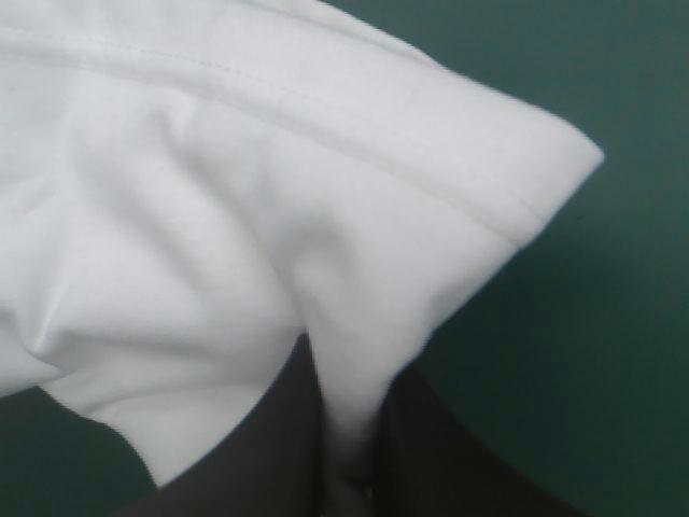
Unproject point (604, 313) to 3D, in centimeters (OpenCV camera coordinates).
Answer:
(7.6, 2.3, 15.5)

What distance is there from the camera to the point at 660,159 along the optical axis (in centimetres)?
14.2

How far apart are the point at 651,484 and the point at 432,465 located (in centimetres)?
13.2

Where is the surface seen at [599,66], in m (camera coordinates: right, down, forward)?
(0.067, -0.044, 0.140)

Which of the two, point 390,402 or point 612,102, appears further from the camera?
point 612,102

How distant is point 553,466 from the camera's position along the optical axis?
166mm

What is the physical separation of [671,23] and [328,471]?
0.443ft

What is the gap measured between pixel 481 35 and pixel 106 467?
0.635 ft

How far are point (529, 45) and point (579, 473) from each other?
12.8 centimetres

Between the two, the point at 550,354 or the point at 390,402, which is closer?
the point at 390,402

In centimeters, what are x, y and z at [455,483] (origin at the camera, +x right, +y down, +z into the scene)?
(1.4, 3.1, 6.7)

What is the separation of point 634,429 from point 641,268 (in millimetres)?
51

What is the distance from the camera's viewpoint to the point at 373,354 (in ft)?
0.340

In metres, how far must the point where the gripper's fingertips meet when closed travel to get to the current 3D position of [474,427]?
0.067

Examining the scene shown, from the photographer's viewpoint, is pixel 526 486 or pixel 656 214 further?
pixel 656 214

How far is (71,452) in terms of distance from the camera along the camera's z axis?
0.199 m

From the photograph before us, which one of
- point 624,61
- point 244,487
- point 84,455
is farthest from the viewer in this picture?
point 84,455

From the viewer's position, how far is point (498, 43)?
144 mm

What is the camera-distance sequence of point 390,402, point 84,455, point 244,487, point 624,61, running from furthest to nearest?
point 84,455 → point 624,61 → point 390,402 → point 244,487

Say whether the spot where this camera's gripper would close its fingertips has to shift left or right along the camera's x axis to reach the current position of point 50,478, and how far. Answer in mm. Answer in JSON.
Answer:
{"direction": "left", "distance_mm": 112}

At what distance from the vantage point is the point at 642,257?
0.485 feet

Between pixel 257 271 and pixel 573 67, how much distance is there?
0.321ft

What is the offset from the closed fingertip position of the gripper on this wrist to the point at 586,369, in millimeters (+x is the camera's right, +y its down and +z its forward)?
(71, 8, 37)

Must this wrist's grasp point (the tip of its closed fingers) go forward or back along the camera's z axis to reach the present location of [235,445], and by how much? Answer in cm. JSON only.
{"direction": "back", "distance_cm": 4.7}

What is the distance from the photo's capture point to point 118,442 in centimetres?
19.2

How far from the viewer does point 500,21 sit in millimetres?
143

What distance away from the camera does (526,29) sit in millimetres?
142
